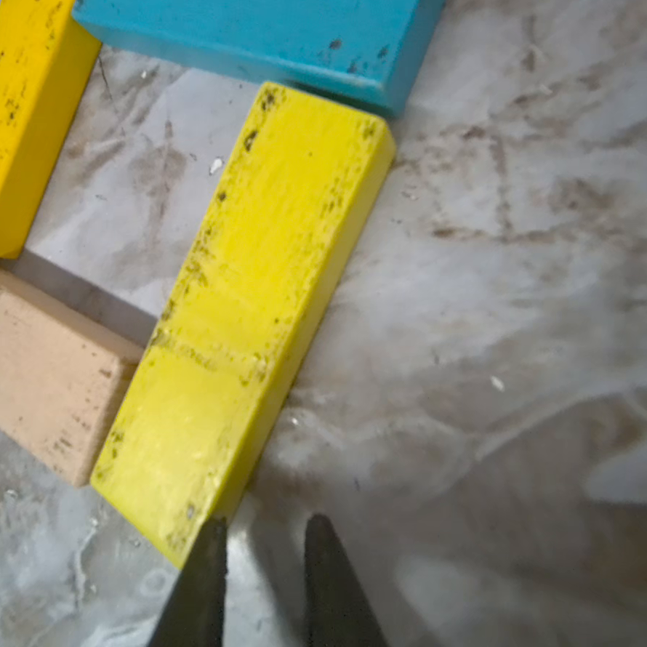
How long is the yellow plank at x=312, y=153? (Unit: centimetres)
=> 8.8 cm
Do you know how wide the yellow plank at x=312, y=153 is? (Unit: centimetres)
=> 3.0 cm
Distance, the teal plank at x=299, y=5 to the yellow plank at x=312, y=153? (Unit: centimetres)
=> 3.0 cm
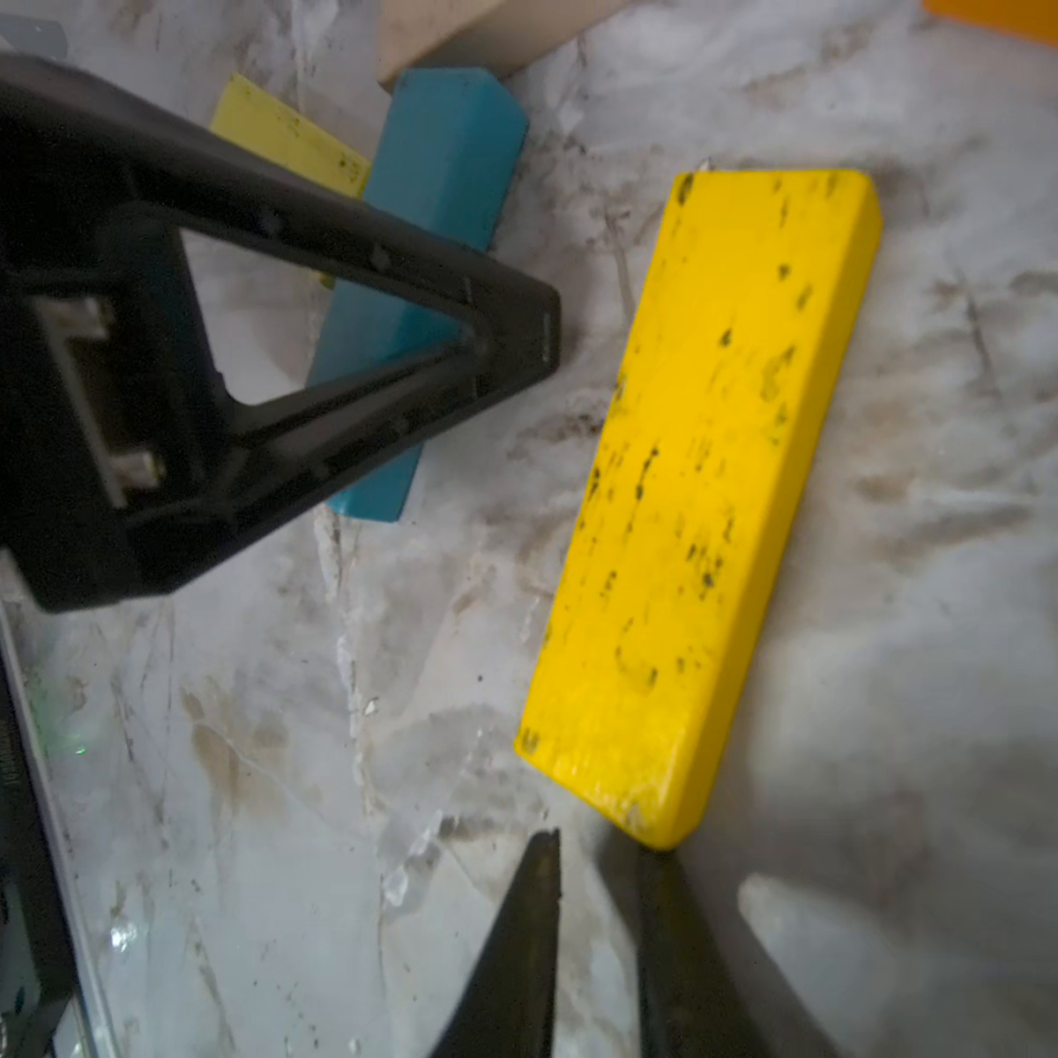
Do you know how wide the yellow block at x=768, y=240 is? (Unit: centimetres)
=> 3.1 cm
Distance, the yellow block at x=768, y=240 to the teal block at x=450, y=141? (Unit: centimetres)
=> 7.5 cm
